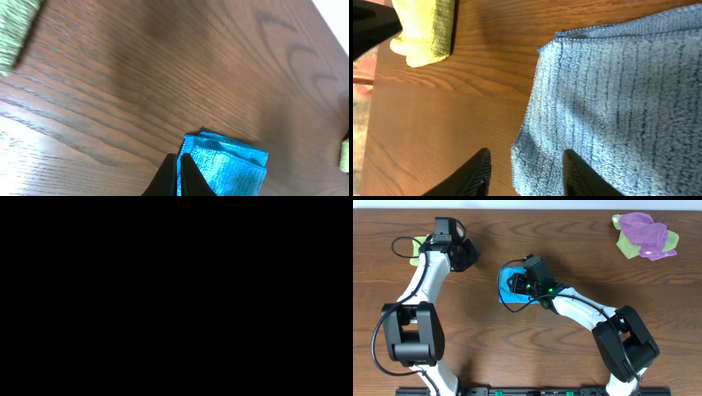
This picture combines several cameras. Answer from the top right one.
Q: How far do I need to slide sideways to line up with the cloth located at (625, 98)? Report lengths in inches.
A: Right 2.8 inches
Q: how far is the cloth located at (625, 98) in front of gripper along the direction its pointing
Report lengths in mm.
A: 43 millimeters
